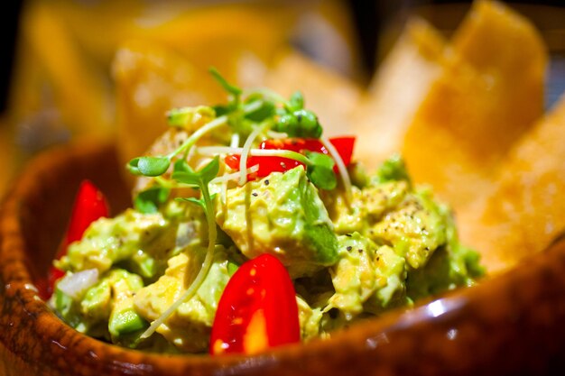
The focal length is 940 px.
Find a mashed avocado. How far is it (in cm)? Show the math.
Pixel: (260, 219)
Edge pixels: (54, 262), (448, 212)
Size in the image = √((448 − 54)² + (262 − 212)²) = 397 px
Real size ≈ 9.0 cm
Distance from the camera = focal length × real size / size in the image = 940 × 9.0 / 397 = 21.3 cm
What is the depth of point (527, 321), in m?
0.169
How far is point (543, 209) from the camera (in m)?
0.244
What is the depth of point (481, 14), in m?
0.299
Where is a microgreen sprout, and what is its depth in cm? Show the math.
Pixel: (210, 219)
Edge pixels: (152, 333), (214, 158)
Size in the image = √((214 − 152)² + (333 − 158)²) = 186 px
Real size ≈ 4.1 cm
Distance from the camera = focal length × real size / size in the image = 940 × 4.1 / 186 = 20.7 cm
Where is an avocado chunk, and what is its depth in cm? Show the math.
Pixel: (281, 222)
Edge pixels: (226, 194), (337, 250)
Size in the image = √((337 − 226)² + (250 − 194)²) = 124 px
Real size ≈ 2.6 cm
Distance from the camera = focal length × real size / size in the image = 940 × 2.6 / 124 = 19.7 cm
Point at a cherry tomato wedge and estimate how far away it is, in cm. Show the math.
Pixel: (291, 146)
Edge pixels: (227, 165), (354, 142)
Size in the image = √((354 − 227)² + (165 − 142)²) = 129 px
Real size ≈ 3.0 cm
Distance from the camera = focal length × real size / size in the image = 940 × 3.0 / 129 = 21.9 cm
